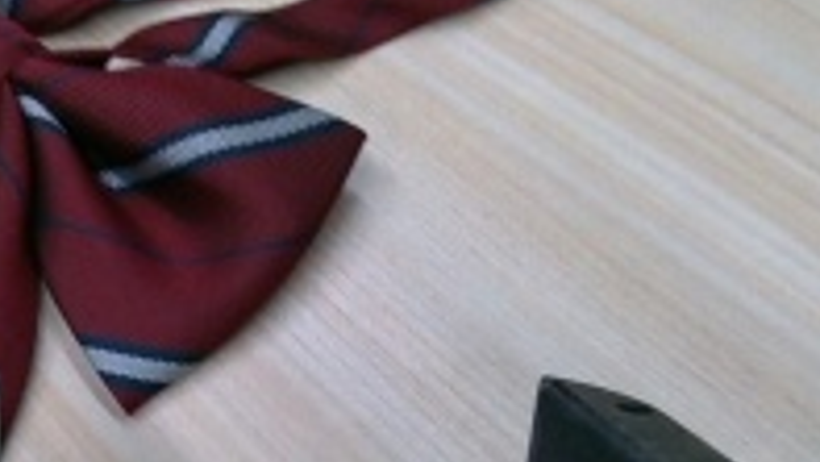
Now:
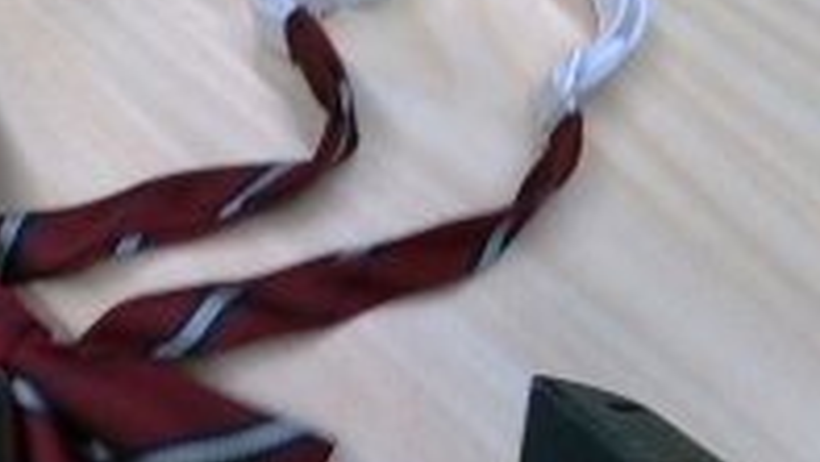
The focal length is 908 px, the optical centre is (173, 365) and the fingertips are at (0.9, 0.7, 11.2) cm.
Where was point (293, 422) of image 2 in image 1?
[323, 111]
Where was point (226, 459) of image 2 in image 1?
[254, 142]
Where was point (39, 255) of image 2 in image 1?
[44, 0]
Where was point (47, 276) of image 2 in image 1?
[52, 21]
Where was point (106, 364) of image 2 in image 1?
[117, 69]
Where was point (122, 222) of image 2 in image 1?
out of view
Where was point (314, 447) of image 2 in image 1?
[347, 132]
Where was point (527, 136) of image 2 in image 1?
out of view
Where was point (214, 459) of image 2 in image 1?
[240, 142]
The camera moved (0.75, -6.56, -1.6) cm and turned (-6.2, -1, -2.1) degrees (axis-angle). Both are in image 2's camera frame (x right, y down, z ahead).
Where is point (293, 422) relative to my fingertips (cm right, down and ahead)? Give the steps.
In image 1: (323, 111)
Lens distortion: small
Without the rotation = (323, 111) rotated by (6.2, 1, 2.1) degrees = (357, 7)
Disparity in y = 7 - 422 = -415 px
Pixels from centre = 7 - 365 = -358 px
Depth = (focal length * move down - pixels from centre * move ahead) / disparity = (908 * (-6.56) - (-358) * (-1.6)) / (-415) = (-5956.48 - 572.8) / (-415) = -6529.28 / (-415) = 15.7 cm
Right of the camera = (x - centre x) * depth / focal length = (293 - 173) * 15.7 / 908 = 2.1 cm
Down from the camera = (y - centre y) * depth / focal length = (422 - 365) * 15.7 / 908 = 1.0 cm
Offset = (right, down, depth) - fingertips = (2.1, 1.0, 15.7) - (0.9, 0.7, 11.2) = (1.2, 0.3, 4.5) cm
Between the fingers? no
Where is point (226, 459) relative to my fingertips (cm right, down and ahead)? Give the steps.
In image 1: (254, 142)
Lens distortion: small
Without the rotation = (254, 142) rotated by (6.2, 1, 2.1) degrees = (283, 38)
Disparity in y = 38 - 459 = -421 px
Pixels from centre = 38 - 365 = -327 px
Depth = (focal length * move down - pixels from centre * move ahead) / disparity = (908 * (-6.56) - (-327) * (-1.6)) / (-421) = (-5956.48 - 523.2) / (-421) = -6479.68 / (-421) = 15.4 cm
Right of the camera = (x - centre x) * depth / focal length = (226 - 173) * 15.4 / 908 = 0.9 cm
Down from the camera = (y - centre y) * depth / focal length = (459 - 365) * 15.4 / 908 = 1.6 cm
Offset = (right, down, depth) - fingertips = (0.9, 1.6, 15.4) - (0.9, 0.7, 11.2) = (0.0, 0.9, 4.2) cm
Between the fingers? no
